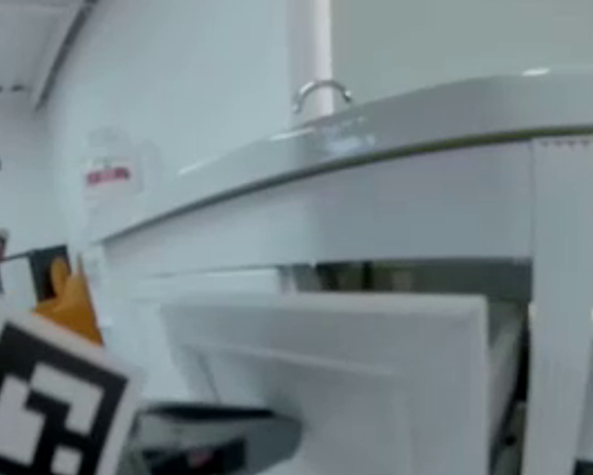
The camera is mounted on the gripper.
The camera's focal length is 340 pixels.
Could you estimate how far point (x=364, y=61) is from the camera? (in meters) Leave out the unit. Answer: 1.025
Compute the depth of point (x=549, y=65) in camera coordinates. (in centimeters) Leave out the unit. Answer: 65.4
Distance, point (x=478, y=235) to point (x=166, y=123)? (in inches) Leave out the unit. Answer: 63.1
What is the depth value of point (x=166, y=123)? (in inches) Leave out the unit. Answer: 62.4
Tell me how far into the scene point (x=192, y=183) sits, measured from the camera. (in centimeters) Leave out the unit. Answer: 47.8
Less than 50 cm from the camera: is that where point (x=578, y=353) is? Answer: Yes
